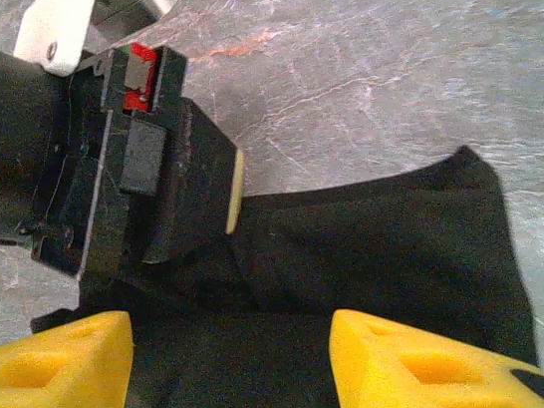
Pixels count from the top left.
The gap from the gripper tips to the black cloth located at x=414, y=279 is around ten centimetres.
